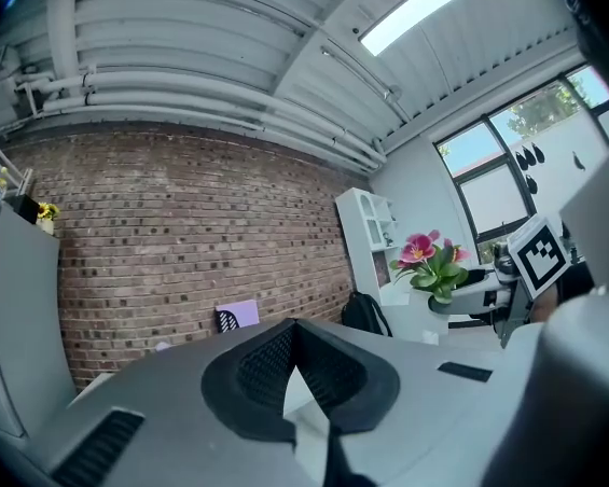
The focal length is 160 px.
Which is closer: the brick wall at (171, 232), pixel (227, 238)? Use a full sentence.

Comparing the brick wall at (171, 232) and pixel (227, 238), the smaller distance from the camera belongs to the brick wall at (171, 232).

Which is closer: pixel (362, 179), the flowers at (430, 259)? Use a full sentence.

Comparing pixel (362, 179) and the flowers at (430, 259), the smaller distance from the camera belongs to the flowers at (430, 259).

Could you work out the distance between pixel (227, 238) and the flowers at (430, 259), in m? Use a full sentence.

The actual distance between pixel (227, 238) and the flowers at (430, 259) is close to 1.093 meters.

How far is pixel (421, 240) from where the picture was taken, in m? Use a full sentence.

The distance between the lens and pixel (421, 240) is 0.203 meters.

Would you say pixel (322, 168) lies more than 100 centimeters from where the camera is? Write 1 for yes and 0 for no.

1

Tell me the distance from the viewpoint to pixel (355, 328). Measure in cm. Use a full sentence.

In this image, the depth of pixel (355, 328) is roughly 115.1 centimeters.

